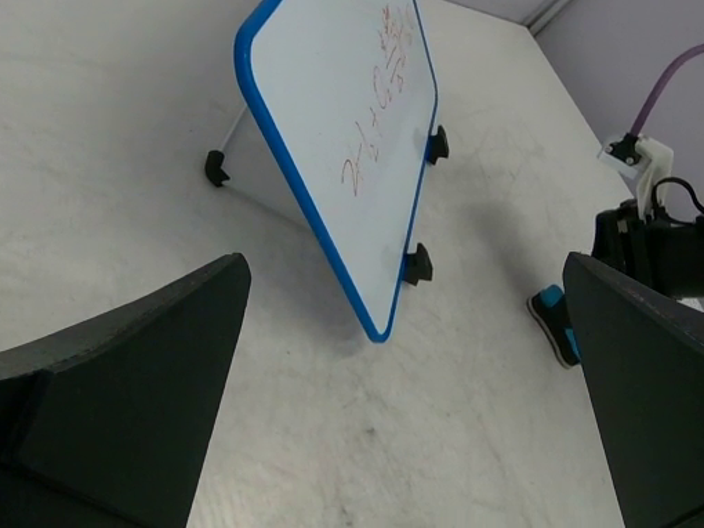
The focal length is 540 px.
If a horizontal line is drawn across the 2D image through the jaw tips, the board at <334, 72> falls above it.
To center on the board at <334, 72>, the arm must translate left.
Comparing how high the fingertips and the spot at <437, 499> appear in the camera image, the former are higher.
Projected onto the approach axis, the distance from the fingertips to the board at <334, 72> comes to 6.4 in.
